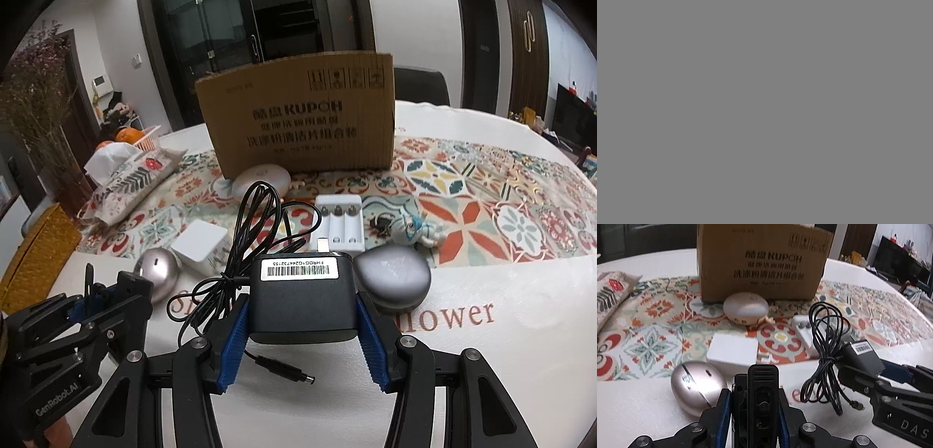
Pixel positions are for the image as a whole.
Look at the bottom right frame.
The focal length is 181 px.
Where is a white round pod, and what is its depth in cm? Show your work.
Pixel: (746, 309)
Opposite edges: (723, 311), (768, 307)
Apparent size = √((768 - 723)² + (311 - 307)²) = 45 px
Actual size ≈ 6.9 cm
Distance = focal length · actual size / apparent size = 181 · 6.9 / 45 = 27.8 cm
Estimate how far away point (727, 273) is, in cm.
27.5
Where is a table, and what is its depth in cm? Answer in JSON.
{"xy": [607, 428], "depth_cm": 12.7}
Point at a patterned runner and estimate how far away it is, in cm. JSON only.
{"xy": [651, 331], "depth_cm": 23.5}
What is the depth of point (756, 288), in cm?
30.9
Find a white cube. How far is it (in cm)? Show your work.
Pixel: (732, 352)
Opposite edges: (706, 354), (756, 359)
Apparent size = √((756 - 706)² + (359 - 354)²) = 50 px
Actual size ≈ 5.3 cm
Distance = focal length · actual size / apparent size = 181 · 5.3 / 50 = 19.2 cm
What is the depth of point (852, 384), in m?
0.137
